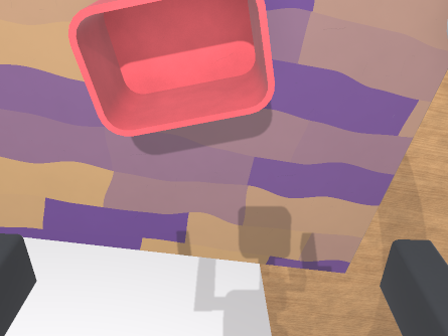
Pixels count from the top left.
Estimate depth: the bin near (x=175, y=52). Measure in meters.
I'd say 0.345 m.
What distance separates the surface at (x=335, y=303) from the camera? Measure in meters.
That's 1.617 m.
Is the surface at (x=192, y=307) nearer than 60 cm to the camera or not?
No.
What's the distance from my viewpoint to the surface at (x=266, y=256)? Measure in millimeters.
The surface at (x=266, y=256) sits about 491 mm away.
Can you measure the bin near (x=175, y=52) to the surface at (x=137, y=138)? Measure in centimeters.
It comes to 10.1 cm.
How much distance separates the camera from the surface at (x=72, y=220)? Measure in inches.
Looks like 17.6 in.
